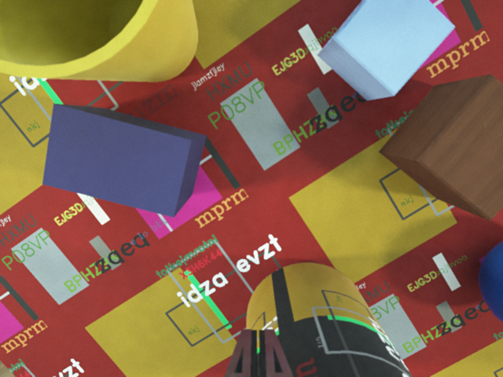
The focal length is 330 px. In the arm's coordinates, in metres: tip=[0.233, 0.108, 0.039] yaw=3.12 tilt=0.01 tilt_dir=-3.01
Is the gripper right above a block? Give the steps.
Block: at (122, 158)
Going straight down, the gripper lands at: (255, 253)
Gap right in the picture: about -0.057 m
Gap up in the picture: about 0.065 m
Picture right, in the arm's axes = (cos(yaw), sin(yaw)) = (cos(3.12), sin(3.12)) = (-1.000, 0.022)
Picture up, in the arm's axes = (-sin(yaw), cos(yaw)) = (-0.022, -1.000)
Move = gap right * picture right + gap up * picture up = -0.057 * (-1.000, 0.022) + 0.065 * (-0.022, -1.000) = (0.056, -0.066) m
Target = tip + move = (0.233, 0.108) + (0.056, -0.066) = (0.289, 0.042) m
Distance to move = sqrt(0.056^2 + (-0.066)^2) = 0.087 m
Lined up (within 0.02 m)? 0.087 >= 0.02, so no
